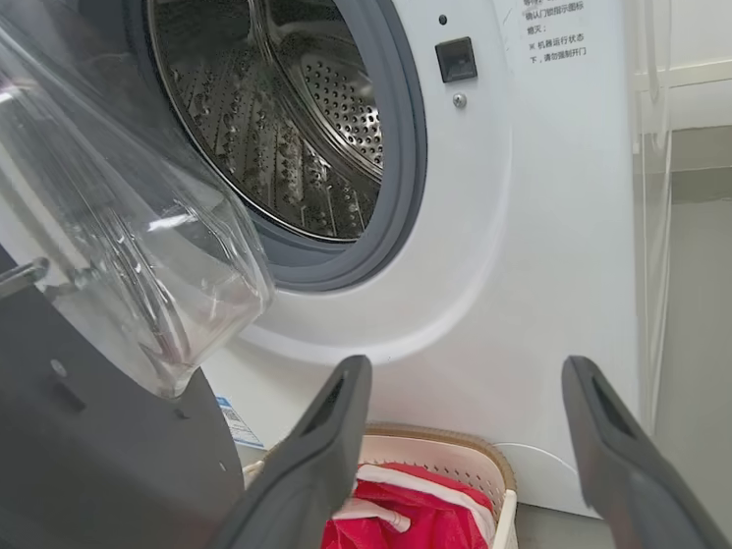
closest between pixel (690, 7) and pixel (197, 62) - Pixel (197, 62).
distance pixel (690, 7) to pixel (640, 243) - 37 in.
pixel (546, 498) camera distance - 18 in.
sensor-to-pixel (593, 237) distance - 11 in.
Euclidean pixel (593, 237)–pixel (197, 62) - 20 in.
